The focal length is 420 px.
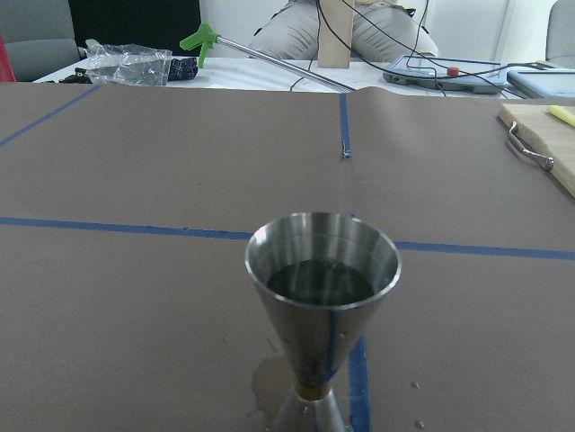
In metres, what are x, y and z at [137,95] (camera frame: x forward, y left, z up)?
(0.649, 0.233, 0.190)

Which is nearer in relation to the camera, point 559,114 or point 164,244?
point 164,244

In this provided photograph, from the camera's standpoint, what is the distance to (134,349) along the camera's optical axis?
243mm

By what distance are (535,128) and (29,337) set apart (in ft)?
1.784

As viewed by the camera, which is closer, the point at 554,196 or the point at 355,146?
the point at 554,196

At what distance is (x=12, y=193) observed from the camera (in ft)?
1.299

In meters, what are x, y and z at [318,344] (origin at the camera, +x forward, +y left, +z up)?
(0.127, -0.009, -0.038)

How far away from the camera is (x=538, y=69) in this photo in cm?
112.5

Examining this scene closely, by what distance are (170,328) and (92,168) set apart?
0.842 feet

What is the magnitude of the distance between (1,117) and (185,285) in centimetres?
46.4

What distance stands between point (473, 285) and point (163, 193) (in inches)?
10.93

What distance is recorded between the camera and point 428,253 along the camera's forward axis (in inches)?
12.65

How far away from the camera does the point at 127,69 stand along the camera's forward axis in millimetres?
929

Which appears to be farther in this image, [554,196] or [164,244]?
[554,196]

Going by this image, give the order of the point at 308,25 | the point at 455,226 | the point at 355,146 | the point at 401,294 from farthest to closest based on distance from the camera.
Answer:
the point at 308,25 → the point at 355,146 → the point at 455,226 → the point at 401,294

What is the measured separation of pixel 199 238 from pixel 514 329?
23.1cm

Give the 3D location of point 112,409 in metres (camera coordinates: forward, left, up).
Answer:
(0.211, 0.089, -0.097)

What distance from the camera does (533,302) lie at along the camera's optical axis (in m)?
0.276

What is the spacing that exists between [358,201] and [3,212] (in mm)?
317

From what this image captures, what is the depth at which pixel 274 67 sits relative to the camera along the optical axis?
4.012 feet

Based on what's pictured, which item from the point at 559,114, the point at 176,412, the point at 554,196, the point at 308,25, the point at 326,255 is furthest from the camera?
the point at 308,25

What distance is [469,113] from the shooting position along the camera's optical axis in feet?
1.927

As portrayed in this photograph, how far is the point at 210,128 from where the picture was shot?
538 millimetres
